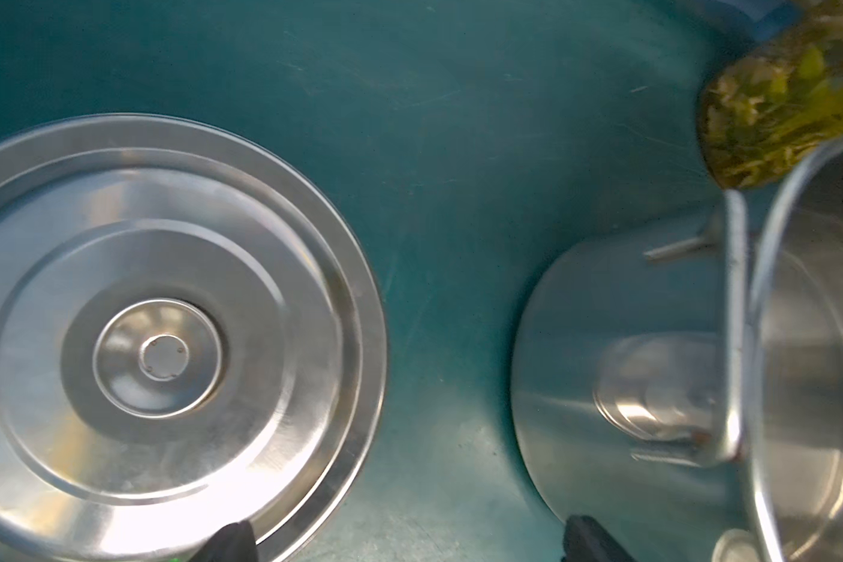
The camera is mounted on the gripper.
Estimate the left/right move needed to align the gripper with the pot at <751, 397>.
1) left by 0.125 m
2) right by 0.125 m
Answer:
2) right by 0.125 m
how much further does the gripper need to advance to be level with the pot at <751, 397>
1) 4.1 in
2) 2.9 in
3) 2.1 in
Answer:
3) 2.1 in
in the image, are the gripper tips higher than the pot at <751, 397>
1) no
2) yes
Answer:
1) no
